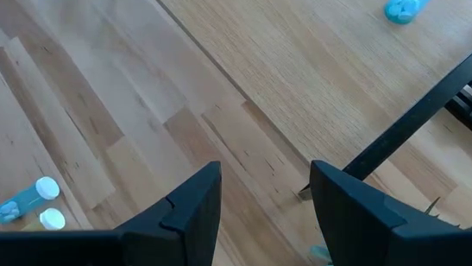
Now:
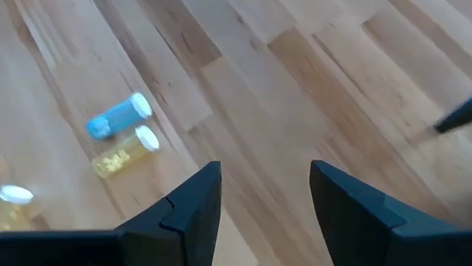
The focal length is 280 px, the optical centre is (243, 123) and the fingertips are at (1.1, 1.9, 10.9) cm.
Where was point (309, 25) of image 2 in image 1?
[199, 106]
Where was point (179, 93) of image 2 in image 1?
[86, 173]
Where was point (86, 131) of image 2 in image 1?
out of view
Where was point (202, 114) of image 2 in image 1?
[105, 191]
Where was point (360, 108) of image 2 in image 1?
[239, 179]
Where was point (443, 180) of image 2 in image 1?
[304, 240]
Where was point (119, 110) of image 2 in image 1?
[28, 193]
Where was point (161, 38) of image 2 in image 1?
[71, 122]
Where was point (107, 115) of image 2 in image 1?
[16, 197]
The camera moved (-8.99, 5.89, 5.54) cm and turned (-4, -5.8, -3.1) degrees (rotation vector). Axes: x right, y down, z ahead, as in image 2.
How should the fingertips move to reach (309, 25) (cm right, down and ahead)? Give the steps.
Match in image 1: (199, 106)
Lens distortion: small
Without the rotation = (199, 106) rotated by (4, 5.8, 3.1) degrees = (229, 85)
Disparity in x = 229 - 309 = -80 px
Pixels from centre = 229 - 243 = -14 px
Depth = (focal length · move right - pixels from centre · move ahead) / disparity = (280 · (-8.99) - (-14) · 5.54) / (-80) = (-2517.2 - (-77.56)) / (-80) = -2439.64 / (-80) = 30.5 cm
Right of the camera = (x - centre x) · depth / focal length = (309 - 243) · 30.5 / 280 = 7.2 cm
Down from the camera = (y - centre y) · depth / focal length = (25 - 123) · 30.5 / 280 = -10.7 cm
From the fingertips = (right, down, depth) - fingertips = (7.2, -10.7, 30.5) - (1.1, 1.9, 10.9) = (6.1, -12.6, 19.6) cm
Would closing now pinch that exact spot? no
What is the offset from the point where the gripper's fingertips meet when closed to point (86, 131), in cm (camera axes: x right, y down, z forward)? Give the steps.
Match in image 1: out of view, so can't triangulate
Estimated depth ≈ 30.5 cm
Right of the camera ≈ -17.3 cm
Down from the camera ≈ 0.9 cm
From the fingertips = (right, down, depth) - fingertips = (-17.3, 0.9, 30.5) - (1.1, 1.9, 10.9) = (-18.4, -1.0, 19.6) cm
Would closing now pinch that exact spot? no
